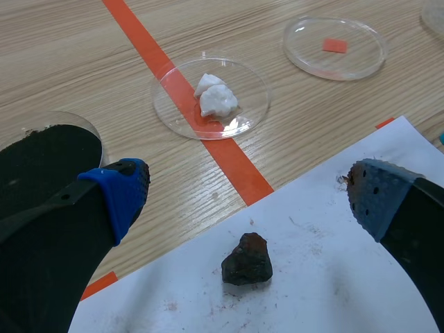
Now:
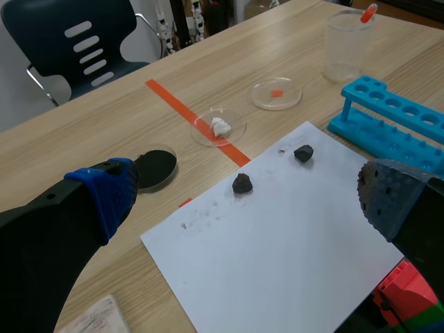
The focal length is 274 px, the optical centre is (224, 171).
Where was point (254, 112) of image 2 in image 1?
[289, 77]
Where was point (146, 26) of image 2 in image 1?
out of view
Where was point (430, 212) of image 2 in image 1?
on the gripper
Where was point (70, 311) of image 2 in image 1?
out of view
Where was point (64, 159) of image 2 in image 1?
out of view
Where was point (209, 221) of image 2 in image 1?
out of view
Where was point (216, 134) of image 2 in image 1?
[203, 113]
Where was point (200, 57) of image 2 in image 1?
out of view
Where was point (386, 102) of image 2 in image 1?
out of view
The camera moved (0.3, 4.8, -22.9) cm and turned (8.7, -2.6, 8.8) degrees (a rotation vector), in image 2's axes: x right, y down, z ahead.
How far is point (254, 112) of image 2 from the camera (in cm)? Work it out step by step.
Match in image 1: (289, 77)
Lens distortion: small
Corrected for the turn = (289, 77) rotated by (-8.7, 2.6, -8.8) degrees = (288, 111)
Shift in x = 288 - 254 = 34 px
Pixels from centre = 288 - 224 = 64 px
Depth = (focal length * move right - pixels from centre * move ahead) / shift = (274 * 0.3 - 64 * (-22.9)) / 34 = (82.2 - (-1465.6)) / 34 = 1547.8 / 34 = 45.5 cm
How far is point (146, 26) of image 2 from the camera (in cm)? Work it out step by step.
Match in image 1: out of view, so can't triangulate
Estimated depth: about 125.7 cm
